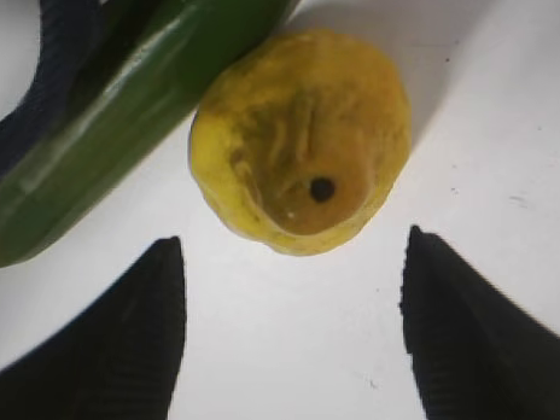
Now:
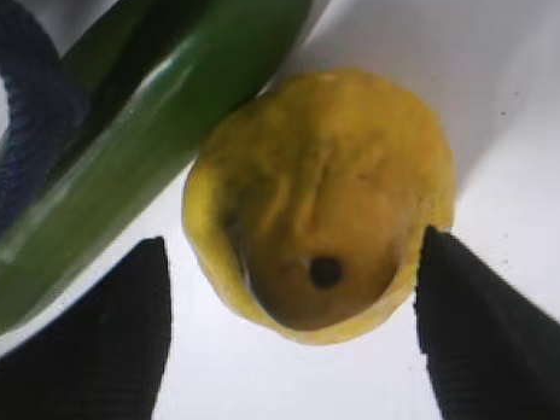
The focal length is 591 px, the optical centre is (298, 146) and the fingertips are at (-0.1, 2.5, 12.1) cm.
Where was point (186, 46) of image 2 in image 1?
[192, 8]
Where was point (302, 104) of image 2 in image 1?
[288, 61]
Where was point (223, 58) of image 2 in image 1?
[223, 19]
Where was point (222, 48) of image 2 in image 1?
[222, 11]
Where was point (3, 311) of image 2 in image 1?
[16, 242]
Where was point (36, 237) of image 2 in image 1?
[56, 169]
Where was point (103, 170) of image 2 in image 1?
[117, 110]
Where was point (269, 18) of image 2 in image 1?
out of view
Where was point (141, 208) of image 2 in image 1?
[150, 148]
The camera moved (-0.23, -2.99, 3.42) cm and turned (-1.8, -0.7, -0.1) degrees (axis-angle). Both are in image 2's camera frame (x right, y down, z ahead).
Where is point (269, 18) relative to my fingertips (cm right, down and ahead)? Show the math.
In image 1: out of view, so can't triangulate
Depth ~ 15.1 cm
Right of the camera = (x - centre x) * depth / focal length = (269 - 298) * 15.1 / 591 = -0.7 cm
Down from the camera = (y - centre y) * depth / focal length = (18 - 146) * 15.1 / 591 = -3.3 cm
From the fingertips = (right, down, depth) - fingertips = (-0.7, -3.3, 15.1) - (-0.1, 2.5, 12.1) = (-0.6, -5.8, 3.0) cm
If I closed now, would that point be between the fingertips? no
